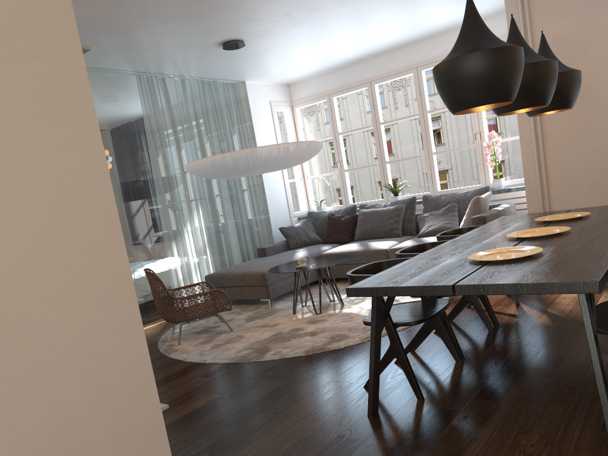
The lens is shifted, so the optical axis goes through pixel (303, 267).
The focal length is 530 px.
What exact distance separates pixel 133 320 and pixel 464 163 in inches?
2471

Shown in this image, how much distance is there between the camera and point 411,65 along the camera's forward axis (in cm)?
672

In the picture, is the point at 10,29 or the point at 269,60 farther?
the point at 269,60

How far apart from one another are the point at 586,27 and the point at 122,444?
5361mm

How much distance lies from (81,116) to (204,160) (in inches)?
165

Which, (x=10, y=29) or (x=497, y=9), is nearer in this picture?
(x=10, y=29)

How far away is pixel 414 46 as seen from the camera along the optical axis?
21.8 feet

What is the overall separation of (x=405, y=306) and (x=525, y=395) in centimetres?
83

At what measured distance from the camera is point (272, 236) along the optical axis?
7.49 meters

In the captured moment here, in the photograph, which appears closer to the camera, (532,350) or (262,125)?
(532,350)

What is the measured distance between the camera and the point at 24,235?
2.68 ft

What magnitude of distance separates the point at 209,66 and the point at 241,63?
376mm

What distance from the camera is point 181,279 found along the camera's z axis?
6.18 metres

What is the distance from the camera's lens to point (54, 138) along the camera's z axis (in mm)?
862

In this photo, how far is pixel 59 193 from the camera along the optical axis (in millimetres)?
864

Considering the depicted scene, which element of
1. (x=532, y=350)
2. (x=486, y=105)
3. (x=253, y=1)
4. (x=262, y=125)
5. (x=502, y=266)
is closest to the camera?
(x=502, y=266)

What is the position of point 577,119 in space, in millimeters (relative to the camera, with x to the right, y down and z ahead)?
(2562, -1391, 4920)

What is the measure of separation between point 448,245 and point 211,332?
2.57 metres

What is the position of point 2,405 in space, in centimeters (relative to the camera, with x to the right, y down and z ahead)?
(-45, 20, 78)

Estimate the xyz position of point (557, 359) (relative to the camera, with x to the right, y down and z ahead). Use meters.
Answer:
(1.44, 0.52, 2.97)

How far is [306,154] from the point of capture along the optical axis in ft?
17.1

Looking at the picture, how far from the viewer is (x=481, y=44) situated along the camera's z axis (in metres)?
2.33

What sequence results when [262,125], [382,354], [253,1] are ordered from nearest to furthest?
[382,354] → [253,1] → [262,125]
